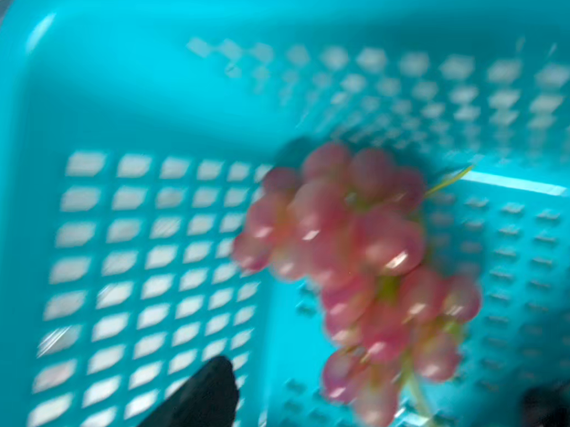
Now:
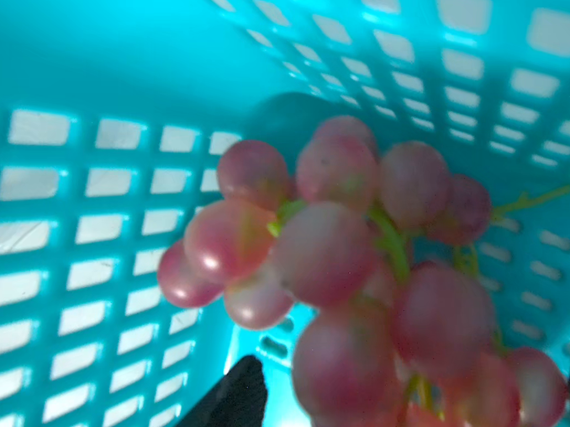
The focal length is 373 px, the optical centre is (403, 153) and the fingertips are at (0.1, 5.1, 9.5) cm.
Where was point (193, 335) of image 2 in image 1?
[254, 302]
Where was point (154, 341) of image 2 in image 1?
[228, 303]
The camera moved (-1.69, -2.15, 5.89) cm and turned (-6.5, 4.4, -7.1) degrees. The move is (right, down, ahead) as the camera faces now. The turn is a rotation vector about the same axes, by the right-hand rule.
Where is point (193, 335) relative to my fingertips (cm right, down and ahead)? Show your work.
In image 1: (254, 302)
Lens distortion: small
With the camera's turn undone = (254, 302) rotated by (6.5, -4.4, 7.1) degrees = (211, 238)
Parallax in y = 238 - 335 = -97 px
Pixels from centre = 238 - 153 = 85 px
Depth = (focal length * move down - pixels from centre * move ahead) / parallax = (373 * (-2.15) - 85 * 5.89) / (-97) = (-801.95 - 500.65) / (-97) = -1302.6 / (-97) = 13.4 cm
Right of the camera: about -7.6 cm
Down from the camera: about 6.1 cm
From the fingertips = (right, down, depth) - fingertips = (-7.6, 6.1, 13.4) - (0.1, 5.1, 9.5) = (-7.7, 1.0, 3.9) cm
Between the fingers? no
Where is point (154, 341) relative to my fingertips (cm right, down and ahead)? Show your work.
In image 1: (228, 303)
Lens distortion: small
With the camera's turn undone = (228, 303) rotated by (6.5, -4.4, 7.1) degrees = (184, 237)
Parallax in y = 237 - 341 = -104 px
Pixels from centre = 237 - 153 = 84 px
Depth = (focal length * move down - pixels from centre * move ahead) / parallax = (373 * (-2.15) - 84 * 5.89) / (-104) = (-801.95 - 494.76) / (-104) = -1296.71 / (-104) = 12.5 cm
Right of the camera: about -8.4 cm
Down from the camera: about 5.9 cm
From the fingertips = (right, down, depth) - fingertips = (-8.4, 5.9, 12.5) - (0.1, 5.1, 9.5) = (-8.5, 0.8, 3.0) cm
Between the fingers? no
